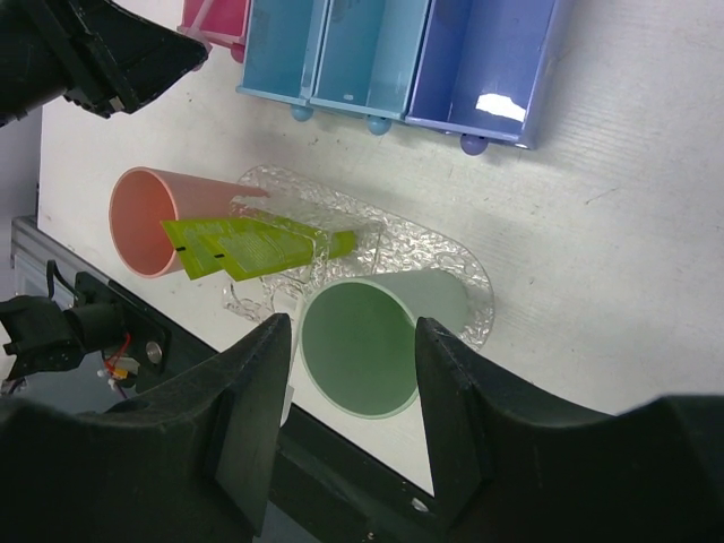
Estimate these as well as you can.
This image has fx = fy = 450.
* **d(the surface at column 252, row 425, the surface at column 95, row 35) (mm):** 295
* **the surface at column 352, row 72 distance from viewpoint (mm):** 348
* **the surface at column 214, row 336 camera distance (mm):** 525
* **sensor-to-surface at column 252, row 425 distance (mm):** 95
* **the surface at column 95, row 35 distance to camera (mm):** 278
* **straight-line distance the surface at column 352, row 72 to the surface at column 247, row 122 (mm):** 148
